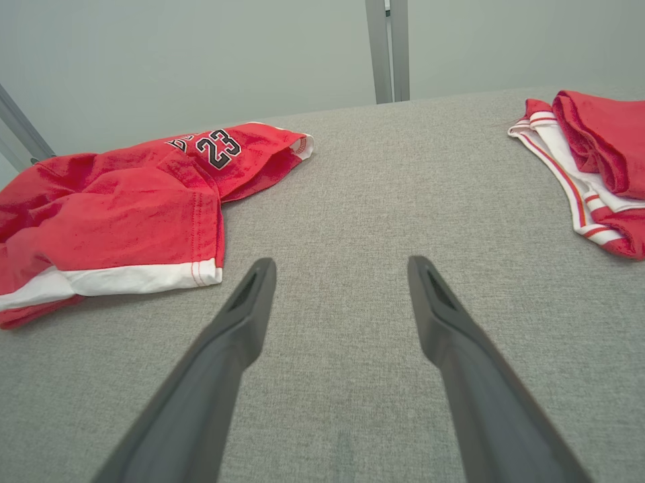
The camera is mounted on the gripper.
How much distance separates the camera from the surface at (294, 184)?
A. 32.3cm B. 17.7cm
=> A. 32.3cm
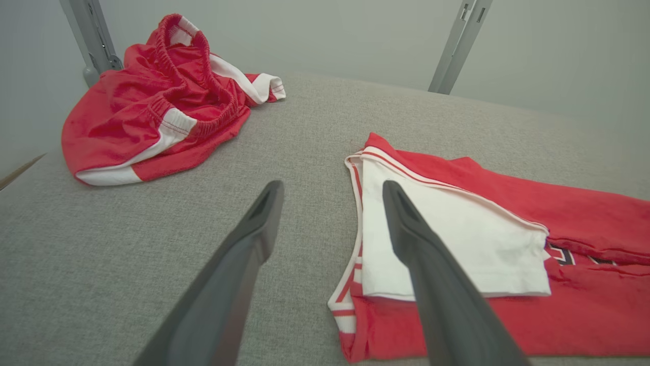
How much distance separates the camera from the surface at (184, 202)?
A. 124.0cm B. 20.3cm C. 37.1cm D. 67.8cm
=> B. 20.3cm
